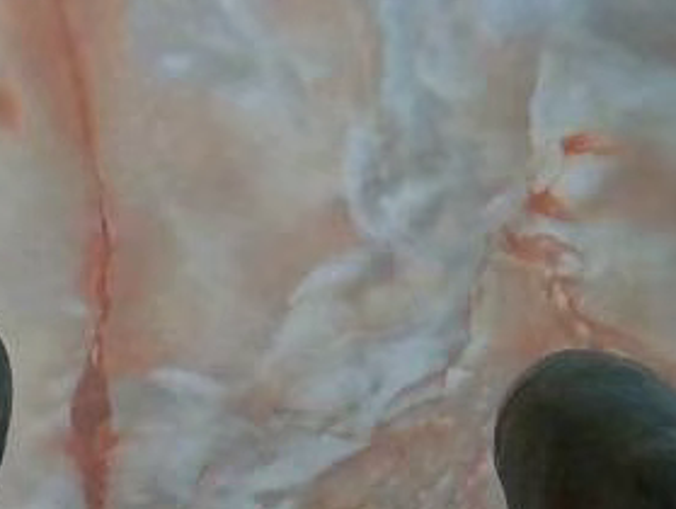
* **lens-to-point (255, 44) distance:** 30 centimetres.
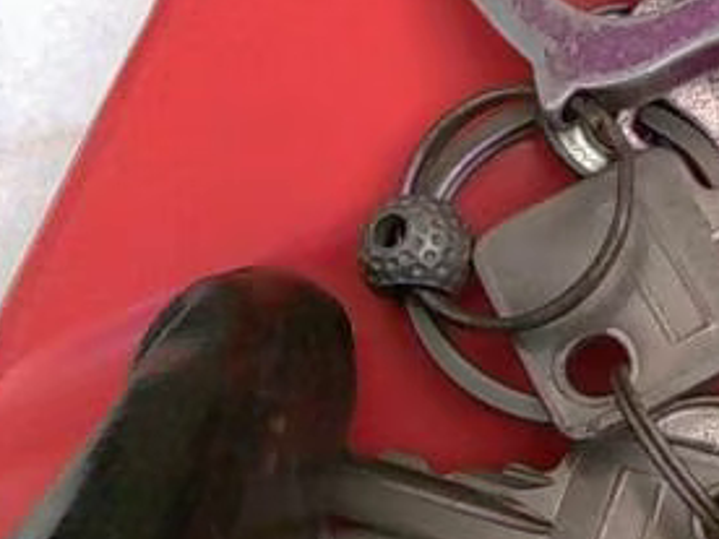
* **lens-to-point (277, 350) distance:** 9 centimetres.
